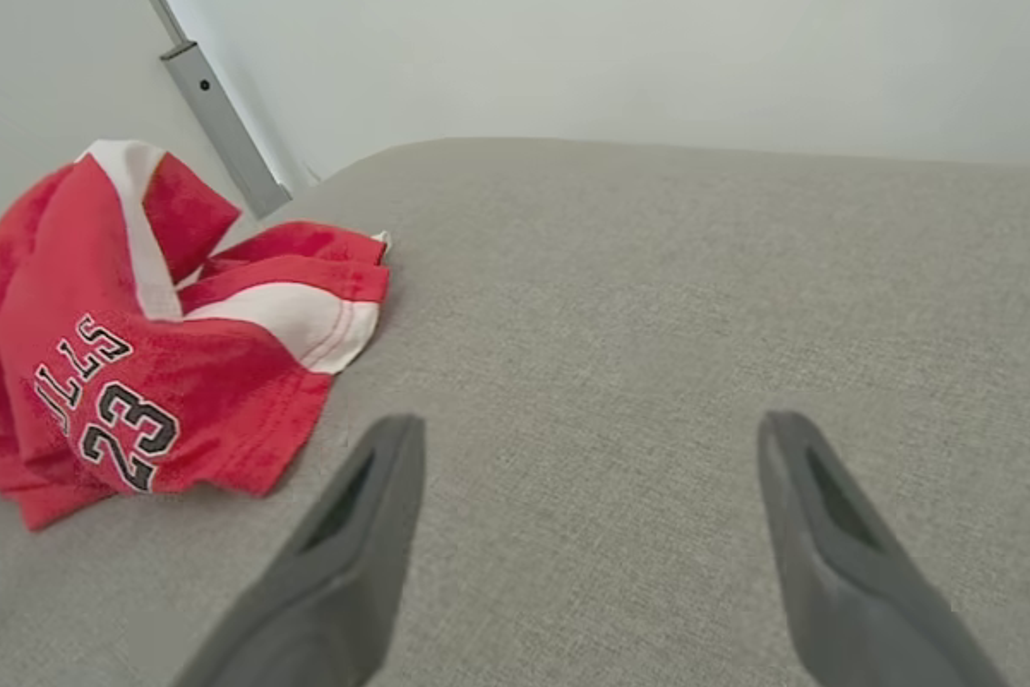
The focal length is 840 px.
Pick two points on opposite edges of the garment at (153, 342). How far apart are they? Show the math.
Physical span ≈ 15.2 cm
Edge pixels: (91, 504), (213, 191)
Span in pixels = sqrt((213 - 91)^2 + (504 - 191)^2) = 336 px
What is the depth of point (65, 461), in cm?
32.1
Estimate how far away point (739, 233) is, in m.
0.368
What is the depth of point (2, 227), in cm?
35.4
